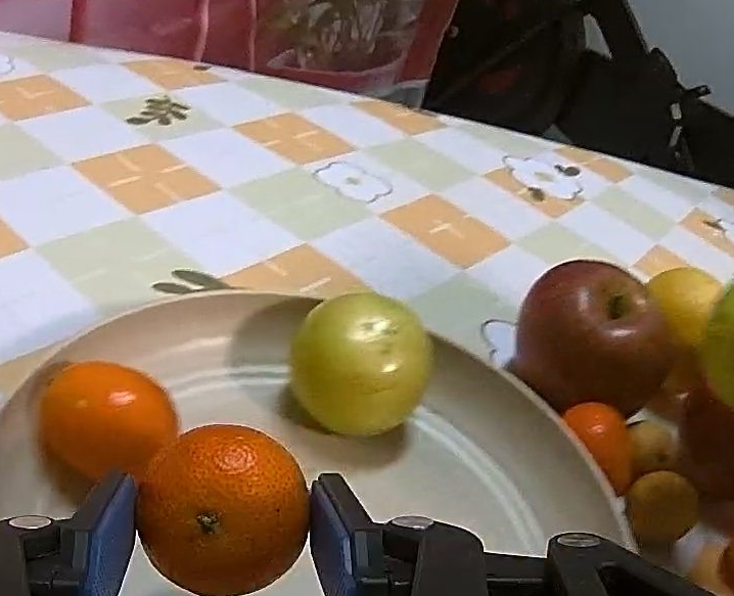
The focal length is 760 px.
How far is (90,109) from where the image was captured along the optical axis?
408mm

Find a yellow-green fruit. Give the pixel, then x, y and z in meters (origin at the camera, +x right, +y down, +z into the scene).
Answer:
[360,361], at (-0.002, 0.019, 0.237)

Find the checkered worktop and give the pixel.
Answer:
(50,230)

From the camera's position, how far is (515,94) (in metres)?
1.467

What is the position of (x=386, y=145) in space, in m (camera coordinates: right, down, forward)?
(0.014, -0.095, 0.473)

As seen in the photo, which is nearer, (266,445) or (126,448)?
(266,445)

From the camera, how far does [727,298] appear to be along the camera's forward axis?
21.7 cm

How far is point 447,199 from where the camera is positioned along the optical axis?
43.5cm

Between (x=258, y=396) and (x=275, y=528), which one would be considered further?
(x=258, y=396)

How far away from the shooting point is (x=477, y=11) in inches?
56.36

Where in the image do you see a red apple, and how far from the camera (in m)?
[590, 333], 0.276 m

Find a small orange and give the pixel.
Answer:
[105,416]

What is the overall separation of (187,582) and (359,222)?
10.35 inches

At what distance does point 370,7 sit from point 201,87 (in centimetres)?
81.7

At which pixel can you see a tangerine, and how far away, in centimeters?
[222, 510], 13.9 centimeters

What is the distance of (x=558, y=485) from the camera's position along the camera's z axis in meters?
0.249

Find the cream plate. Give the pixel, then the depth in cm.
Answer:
(490, 466), 26.3 cm

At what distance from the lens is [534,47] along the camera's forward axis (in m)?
1.400

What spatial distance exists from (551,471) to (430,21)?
1.240 meters

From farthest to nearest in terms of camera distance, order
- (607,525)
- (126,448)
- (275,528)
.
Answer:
(607,525)
(126,448)
(275,528)

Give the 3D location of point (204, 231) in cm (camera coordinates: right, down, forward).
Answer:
(-7.3, -3.0, 34.1)

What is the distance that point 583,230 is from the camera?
1.494 ft

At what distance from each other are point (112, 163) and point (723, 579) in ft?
1.112
